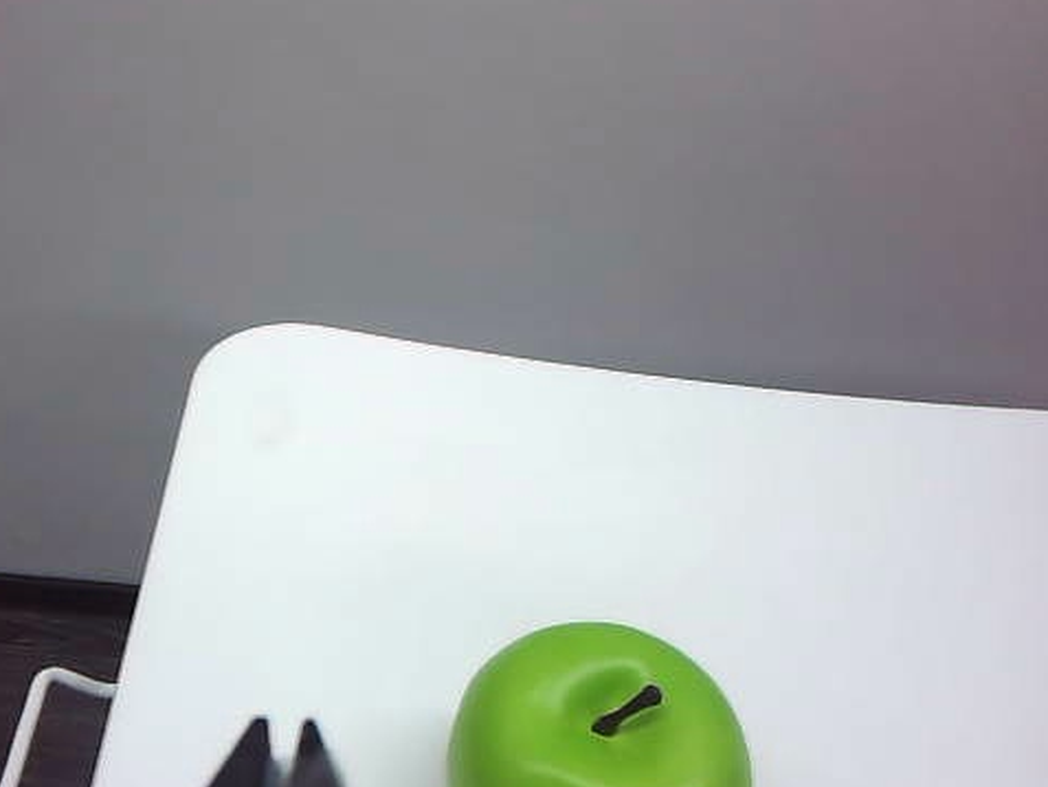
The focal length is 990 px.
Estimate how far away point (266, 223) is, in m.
0.818
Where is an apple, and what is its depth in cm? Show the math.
Pixel: (598, 752)
Endpoints: (449, 752), (748, 752)
Size in pixels = 748 - 449 = 299 px
Physical size: about 7.7 cm
Distance from the camera = focal length * physical size / size in pixels = 990 * 7.7 / 299 = 25.5 cm
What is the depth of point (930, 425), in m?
0.470
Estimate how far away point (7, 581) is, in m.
1.120
